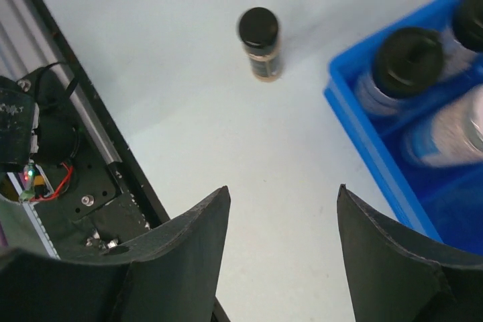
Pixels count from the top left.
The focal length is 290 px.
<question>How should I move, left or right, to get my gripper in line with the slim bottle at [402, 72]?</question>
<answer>right</answer>
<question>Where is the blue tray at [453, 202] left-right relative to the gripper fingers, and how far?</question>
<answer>8.2 in to the right</answer>
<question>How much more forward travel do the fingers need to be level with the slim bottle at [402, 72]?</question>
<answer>roughly 5.5 in</answer>
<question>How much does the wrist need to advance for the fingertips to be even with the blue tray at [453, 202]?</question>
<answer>roughly 3.9 in</answer>
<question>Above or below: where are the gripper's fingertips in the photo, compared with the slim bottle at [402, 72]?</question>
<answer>below</answer>
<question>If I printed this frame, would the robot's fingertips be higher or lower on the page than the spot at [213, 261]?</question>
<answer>higher</answer>
